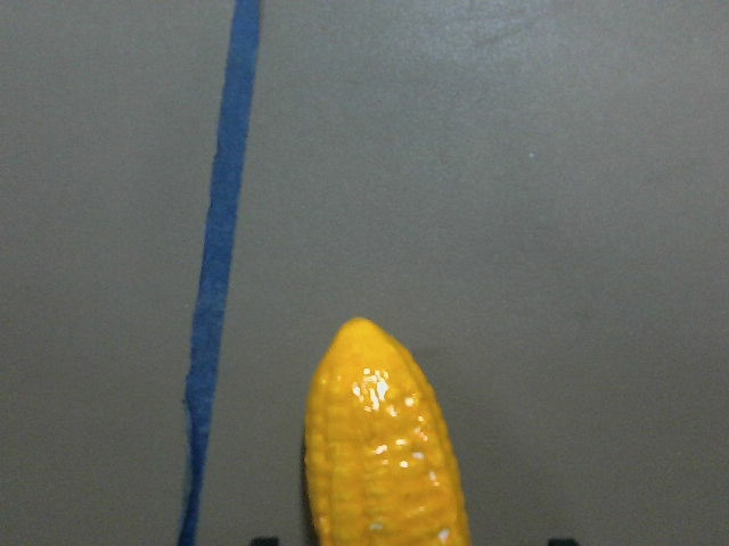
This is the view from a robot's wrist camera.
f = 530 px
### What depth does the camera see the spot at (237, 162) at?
The spot at (237, 162) lies at roughly 0.173 m from the camera.

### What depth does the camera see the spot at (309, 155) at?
The spot at (309, 155) lies at roughly 0.173 m from the camera.

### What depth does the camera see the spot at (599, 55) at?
The spot at (599, 55) lies at roughly 0.171 m from the camera.

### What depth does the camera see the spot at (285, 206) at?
The spot at (285, 206) lies at roughly 0.172 m from the camera.

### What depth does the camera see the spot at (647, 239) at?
The spot at (647, 239) lies at roughly 0.168 m from the camera.

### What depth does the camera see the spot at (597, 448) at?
The spot at (597, 448) lies at roughly 0.165 m from the camera.

